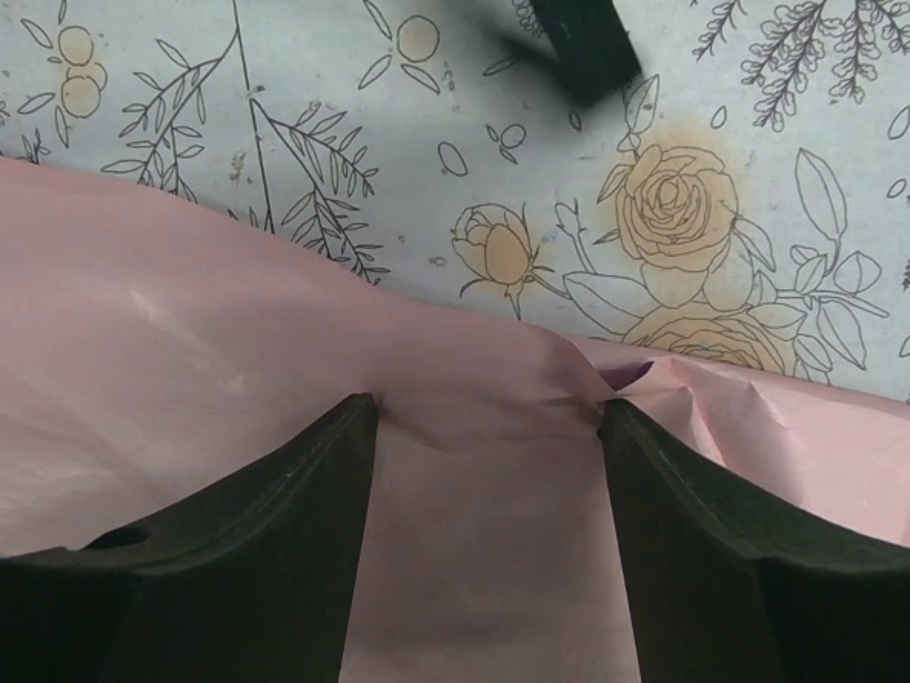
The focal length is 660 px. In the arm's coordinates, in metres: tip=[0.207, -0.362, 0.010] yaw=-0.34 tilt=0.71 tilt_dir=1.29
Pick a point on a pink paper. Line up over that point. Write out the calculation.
Pink paper: at (103, 342)
Going straight down, the gripper lands at: (493, 410)
Error right in the picture ≈ -0.089 m
Error up in the picture ≈ 0.015 m
Picture right, in the arm's axes = (cos(yaw), sin(yaw)) = (cos(-0.34), sin(-0.34)) = (0.943, -0.333)
Picture up, in the arm's axes = (-sin(yaw), cos(yaw)) = (0.333, 0.943)
Move = error right × picture right + error up × picture up = -0.089 × (0.943, -0.333) + 0.015 × (0.333, 0.943) = (-0.079, 0.044) m
New position = tip + move = (0.207, -0.362) + (-0.079, 0.044) = (0.128, -0.318) m
Distance to move = √((-0.079)² + 0.044²) = 0.090 m
Lined up before the move (within 0.02 m)? 0.090 ≥ 0.02, so no
